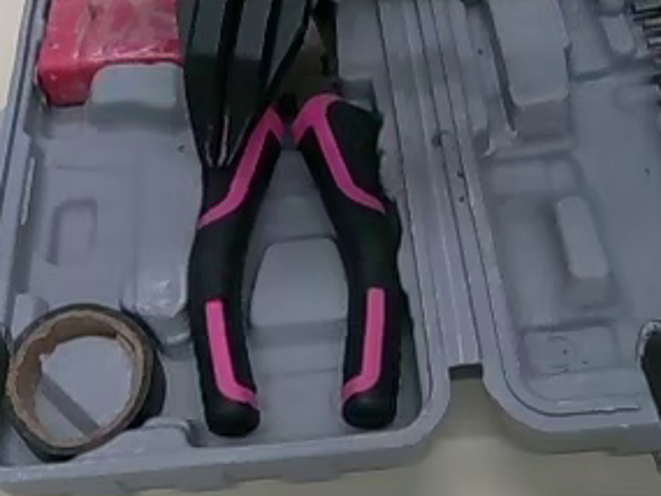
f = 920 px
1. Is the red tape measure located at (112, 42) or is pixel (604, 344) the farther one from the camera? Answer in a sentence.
Between the red tape measure located at (112, 42) and pixel (604, 344), the one lying at greater depth is the red tape measure located at (112, 42).
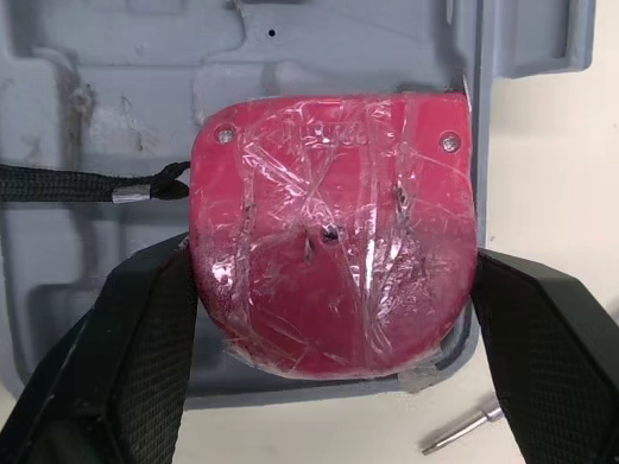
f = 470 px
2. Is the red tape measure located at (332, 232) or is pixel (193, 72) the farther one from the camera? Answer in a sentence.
Between the red tape measure located at (332, 232) and pixel (193, 72), the one lying at greater depth is pixel (193, 72).
